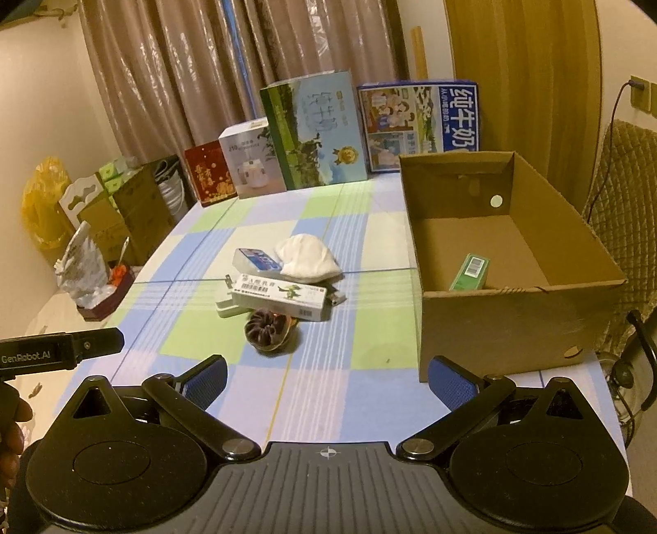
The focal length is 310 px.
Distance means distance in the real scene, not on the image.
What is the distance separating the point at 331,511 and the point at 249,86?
1708 millimetres

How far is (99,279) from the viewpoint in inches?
40.73

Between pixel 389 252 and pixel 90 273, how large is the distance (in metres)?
1.228

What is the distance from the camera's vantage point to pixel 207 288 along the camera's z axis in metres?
0.519

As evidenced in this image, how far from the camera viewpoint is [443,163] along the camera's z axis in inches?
18.18

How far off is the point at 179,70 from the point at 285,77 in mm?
614

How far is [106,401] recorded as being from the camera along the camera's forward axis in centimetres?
6.1

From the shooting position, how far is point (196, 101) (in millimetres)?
1374

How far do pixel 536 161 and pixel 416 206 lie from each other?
54.1 cm

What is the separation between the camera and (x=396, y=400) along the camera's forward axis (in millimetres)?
303

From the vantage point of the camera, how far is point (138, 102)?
54.67 inches

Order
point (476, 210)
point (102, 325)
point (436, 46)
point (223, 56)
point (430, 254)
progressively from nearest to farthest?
point (430, 254) → point (476, 210) → point (436, 46) → point (102, 325) → point (223, 56)

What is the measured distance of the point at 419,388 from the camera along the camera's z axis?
0.308m

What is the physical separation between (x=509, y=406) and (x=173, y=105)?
1.898m

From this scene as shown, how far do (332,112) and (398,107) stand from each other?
0.153 meters

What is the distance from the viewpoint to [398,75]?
1.253m

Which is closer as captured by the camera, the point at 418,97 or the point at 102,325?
the point at 418,97

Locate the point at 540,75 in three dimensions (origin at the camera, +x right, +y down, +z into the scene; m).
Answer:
(0.569, -0.562, 0.532)

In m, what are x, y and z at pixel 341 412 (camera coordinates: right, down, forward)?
(0.013, 0.135, 0.305)

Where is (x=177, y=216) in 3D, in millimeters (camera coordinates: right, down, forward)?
(-878, -395, 1600)

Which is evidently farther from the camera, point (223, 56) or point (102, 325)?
point (223, 56)

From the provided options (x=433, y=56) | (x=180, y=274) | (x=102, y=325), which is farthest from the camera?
(x=102, y=325)

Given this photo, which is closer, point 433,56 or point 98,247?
point 433,56
